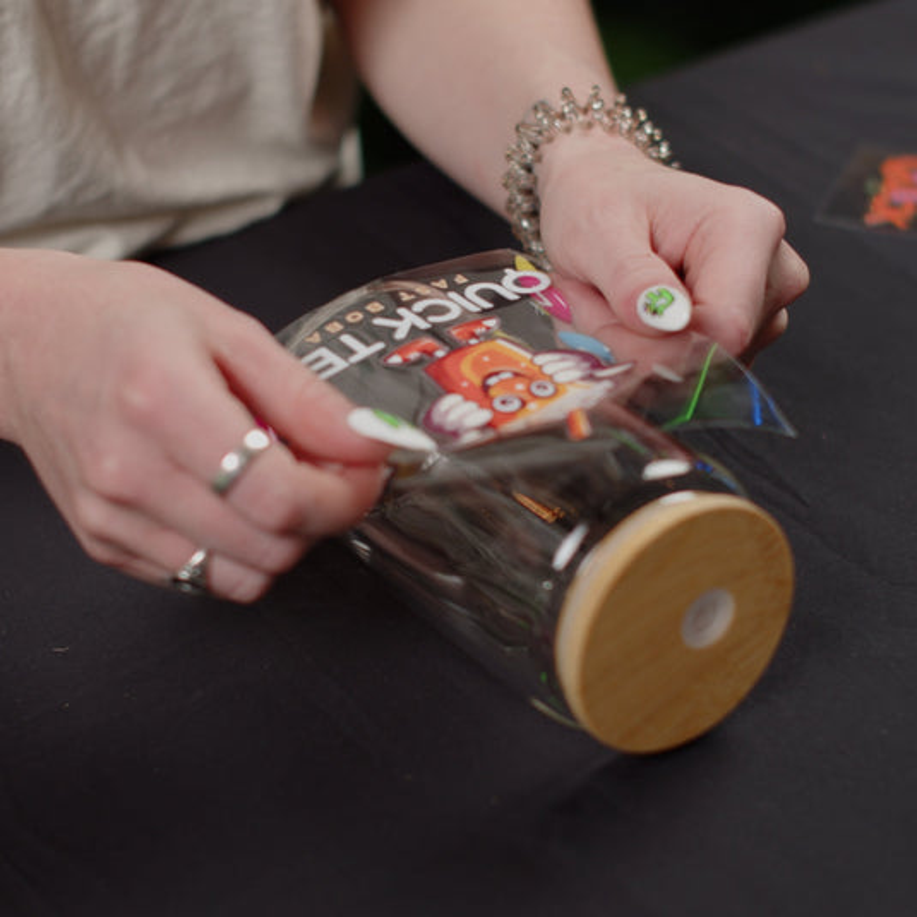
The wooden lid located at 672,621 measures seven centimetres across.
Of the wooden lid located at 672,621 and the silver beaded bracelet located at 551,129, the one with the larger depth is the silver beaded bracelet.
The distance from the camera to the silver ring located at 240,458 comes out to forty-one centimetres.
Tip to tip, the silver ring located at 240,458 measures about two centimetres.
